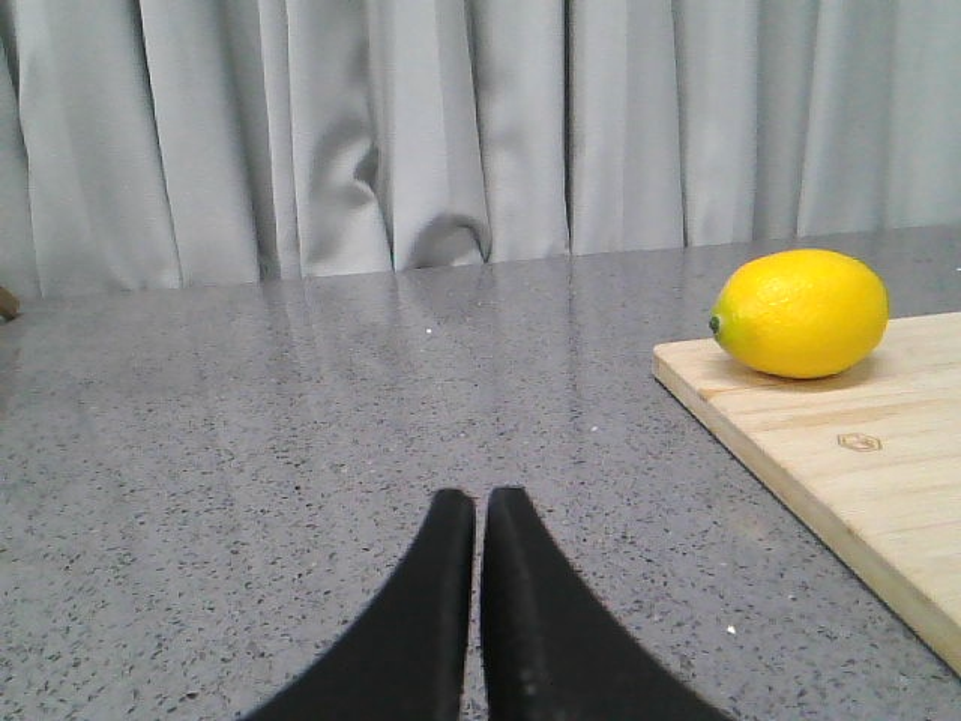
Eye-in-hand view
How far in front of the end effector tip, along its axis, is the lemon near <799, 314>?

The lemon near <799, 314>: 22.4cm.

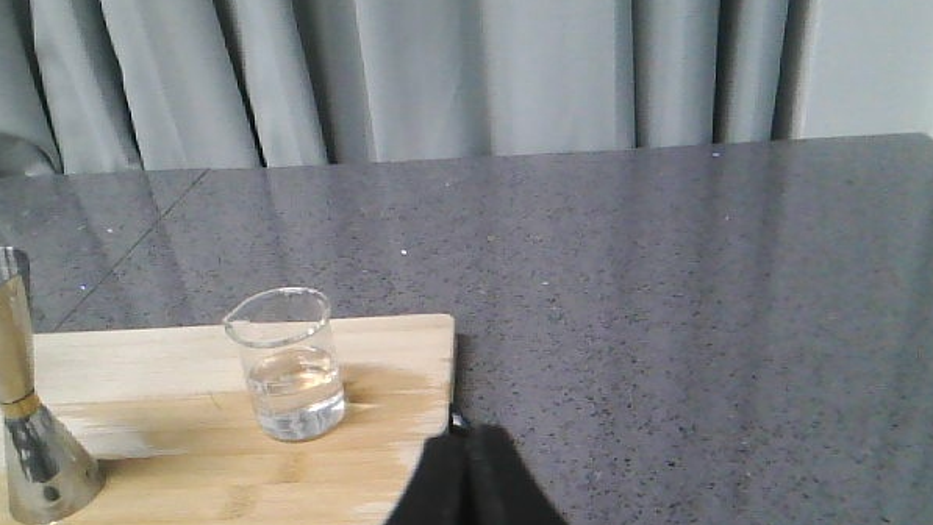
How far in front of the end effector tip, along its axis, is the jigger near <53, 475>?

The jigger near <53, 475>: 18.9cm.

